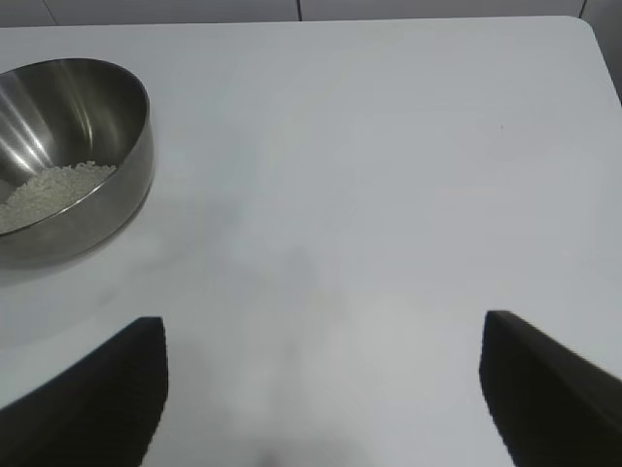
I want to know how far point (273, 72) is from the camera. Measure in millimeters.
about 554 mm
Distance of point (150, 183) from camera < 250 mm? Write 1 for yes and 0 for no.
0
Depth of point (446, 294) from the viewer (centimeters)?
about 35.7 cm
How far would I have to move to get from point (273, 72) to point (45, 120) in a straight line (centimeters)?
about 23.3 cm
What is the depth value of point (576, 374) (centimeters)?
about 8.8 cm
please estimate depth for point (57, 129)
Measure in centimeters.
about 45.7 cm
